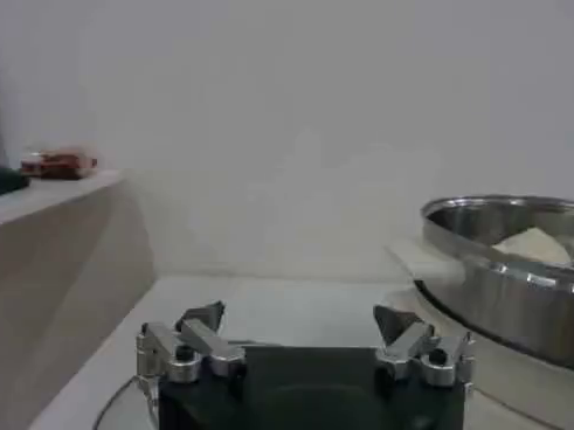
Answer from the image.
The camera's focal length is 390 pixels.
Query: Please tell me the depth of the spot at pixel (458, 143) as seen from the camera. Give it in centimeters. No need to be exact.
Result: 69
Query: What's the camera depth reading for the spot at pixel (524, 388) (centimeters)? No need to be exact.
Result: 31
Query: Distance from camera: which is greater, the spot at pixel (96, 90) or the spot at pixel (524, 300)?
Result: spot at pixel (96, 90)
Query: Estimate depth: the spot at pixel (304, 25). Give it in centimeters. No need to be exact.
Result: 65
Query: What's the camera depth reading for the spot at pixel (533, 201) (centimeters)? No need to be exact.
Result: 48
